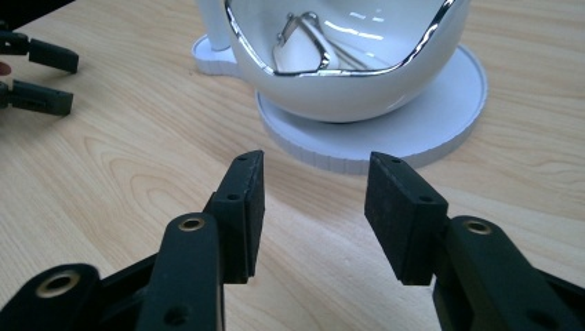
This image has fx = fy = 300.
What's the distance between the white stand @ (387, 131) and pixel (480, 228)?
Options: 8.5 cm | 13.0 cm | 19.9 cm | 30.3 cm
13.0 cm

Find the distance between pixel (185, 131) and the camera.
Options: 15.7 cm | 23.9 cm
23.9 cm

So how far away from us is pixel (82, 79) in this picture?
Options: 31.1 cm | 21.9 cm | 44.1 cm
31.1 cm

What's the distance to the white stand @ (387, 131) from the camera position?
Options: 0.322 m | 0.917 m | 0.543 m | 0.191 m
0.191 m

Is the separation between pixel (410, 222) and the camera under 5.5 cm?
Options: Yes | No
No

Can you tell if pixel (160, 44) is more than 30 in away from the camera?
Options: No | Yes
No

